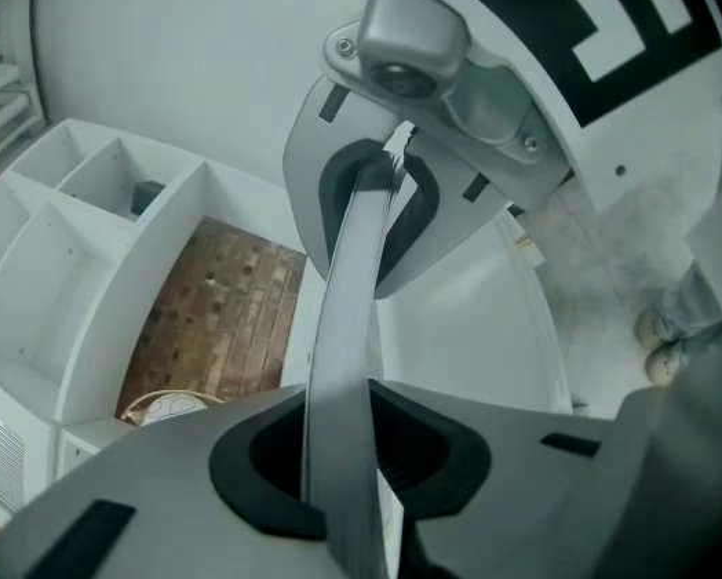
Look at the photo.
Q: distance between the book at x=350, y=330 and point x=387, y=206 (inches)?
=> 2.8in
Check which of point x=196, y=137 and point x=387, y=206 is farther from the camera.
=> point x=196, y=137
Who's farther from the camera here, the book at x=350, y=330 or point x=203, y=392?
=> point x=203, y=392
I need to know which of point x=211, y=115 and point x=481, y=212 is farther from the camera.
=> point x=211, y=115
Using depth, how far is point x=156, y=255 from point x=241, y=286 (inches)?
=> 12.0in
What's the z-distance of point x=241, y=286 from the camera (inches)?
=> 25.8in
Find the distance between point x=203, y=392 and point x=196, y=137. Report lengths in inches.
=> 33.4in
